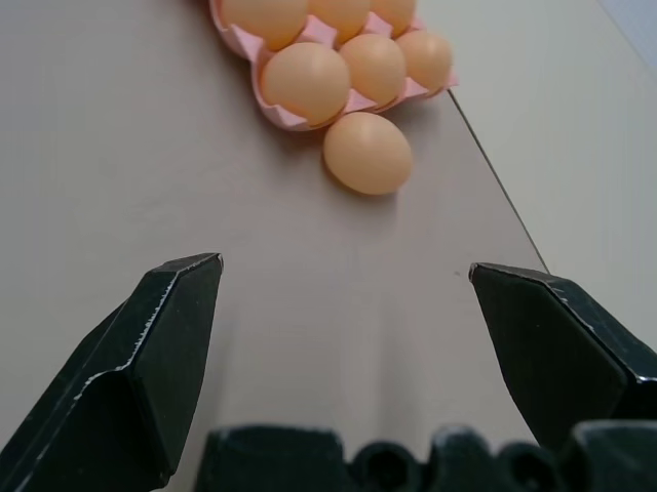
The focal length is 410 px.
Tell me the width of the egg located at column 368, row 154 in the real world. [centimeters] 4.4
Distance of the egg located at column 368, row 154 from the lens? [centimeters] 19.5
